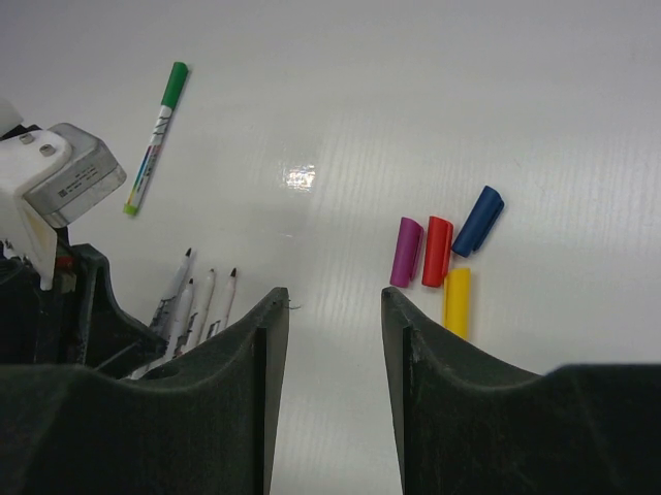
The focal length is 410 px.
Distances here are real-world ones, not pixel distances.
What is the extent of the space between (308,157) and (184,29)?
8.13 inches

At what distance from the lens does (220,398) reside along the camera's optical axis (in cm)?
6.2

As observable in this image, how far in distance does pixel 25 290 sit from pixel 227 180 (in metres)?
0.157

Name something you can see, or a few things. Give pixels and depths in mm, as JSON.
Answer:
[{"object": "magenta cap", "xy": [406, 252], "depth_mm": 241}, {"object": "green cap", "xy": [175, 86], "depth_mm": 354}]

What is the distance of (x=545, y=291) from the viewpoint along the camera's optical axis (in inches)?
8.44

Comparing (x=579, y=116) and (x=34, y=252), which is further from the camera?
(x=579, y=116)

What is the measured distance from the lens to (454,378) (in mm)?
66

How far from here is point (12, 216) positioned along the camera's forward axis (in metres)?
0.188

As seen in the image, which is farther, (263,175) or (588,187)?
(263,175)

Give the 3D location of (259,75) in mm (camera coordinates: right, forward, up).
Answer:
(-63, 328, 144)

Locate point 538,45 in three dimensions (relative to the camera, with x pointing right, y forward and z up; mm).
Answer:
(122, 243, 126)

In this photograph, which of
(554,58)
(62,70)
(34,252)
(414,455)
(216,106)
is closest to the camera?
(414,455)

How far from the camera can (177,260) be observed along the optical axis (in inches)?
12.60

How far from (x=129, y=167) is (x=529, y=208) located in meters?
0.331

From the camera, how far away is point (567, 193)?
0.220 metres

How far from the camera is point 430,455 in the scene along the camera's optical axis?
70 mm

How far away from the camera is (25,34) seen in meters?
0.494

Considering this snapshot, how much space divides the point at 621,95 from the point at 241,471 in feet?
0.852
